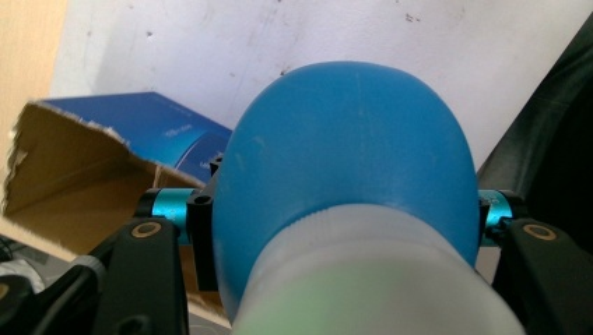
Query: Point to the box, then give the depth in millimeters. Return JSON.
Result: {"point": [91, 182], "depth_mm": 305}
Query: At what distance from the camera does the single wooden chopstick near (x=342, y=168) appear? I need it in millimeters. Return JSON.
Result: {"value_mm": null}
Query: depth from camera for the spot at (x=248, y=16)
I need it in millimeters. Return JSON.
Result: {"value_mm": 332}
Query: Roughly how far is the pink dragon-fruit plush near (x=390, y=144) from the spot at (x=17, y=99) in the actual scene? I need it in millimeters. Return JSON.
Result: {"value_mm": null}
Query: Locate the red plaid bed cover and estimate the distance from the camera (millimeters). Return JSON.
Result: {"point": null, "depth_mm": null}
